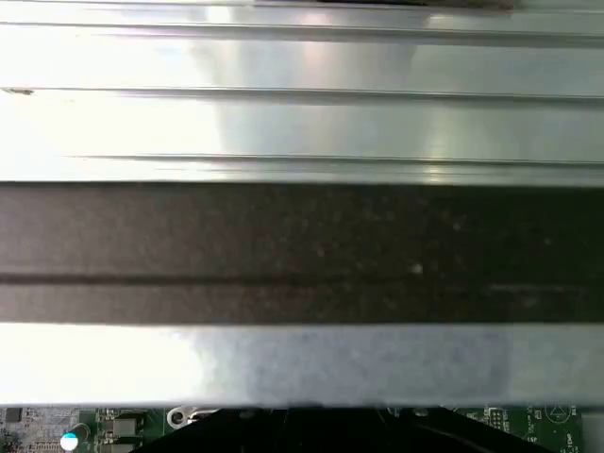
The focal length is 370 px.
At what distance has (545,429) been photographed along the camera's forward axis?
17.4cm

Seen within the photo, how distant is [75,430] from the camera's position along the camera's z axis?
0.537 feet

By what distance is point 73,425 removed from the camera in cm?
16.9

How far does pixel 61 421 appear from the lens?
16.9 centimetres

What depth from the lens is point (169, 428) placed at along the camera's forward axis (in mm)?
171

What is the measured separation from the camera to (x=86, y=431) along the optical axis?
0.168 m
